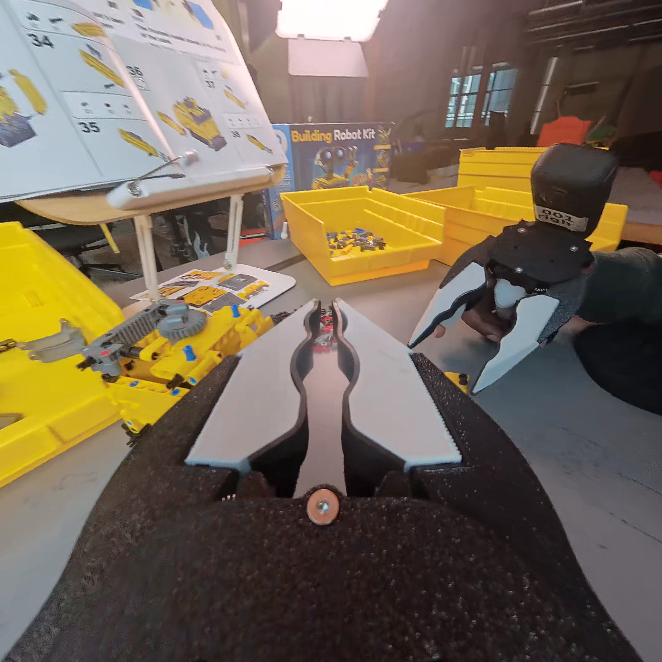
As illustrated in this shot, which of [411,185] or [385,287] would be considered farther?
[411,185]

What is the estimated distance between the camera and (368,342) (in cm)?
10.3

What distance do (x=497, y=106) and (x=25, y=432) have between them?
18.984 ft

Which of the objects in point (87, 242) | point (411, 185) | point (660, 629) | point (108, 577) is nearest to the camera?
point (108, 577)

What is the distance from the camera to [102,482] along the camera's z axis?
19.9 centimetres

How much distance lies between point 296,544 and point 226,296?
0.399 metres

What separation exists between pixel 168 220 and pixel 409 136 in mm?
2302

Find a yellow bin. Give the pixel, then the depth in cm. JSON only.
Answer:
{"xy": [32, 358], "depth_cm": 27.9}

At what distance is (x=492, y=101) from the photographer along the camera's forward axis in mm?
4047

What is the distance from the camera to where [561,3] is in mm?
3468

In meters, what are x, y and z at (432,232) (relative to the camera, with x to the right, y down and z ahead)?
(0.174, -0.169, 0.475)

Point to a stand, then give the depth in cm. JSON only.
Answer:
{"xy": [153, 192], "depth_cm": 25.6}

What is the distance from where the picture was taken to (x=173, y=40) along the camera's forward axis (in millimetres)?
308

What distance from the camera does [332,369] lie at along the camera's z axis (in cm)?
29.3

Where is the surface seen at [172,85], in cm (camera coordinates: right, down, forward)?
(-17.0, -26.3, 29.7)

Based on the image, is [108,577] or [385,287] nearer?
[108,577]

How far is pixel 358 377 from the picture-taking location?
0.286 feet

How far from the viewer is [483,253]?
0.876ft

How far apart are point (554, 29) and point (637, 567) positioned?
599.3 centimetres
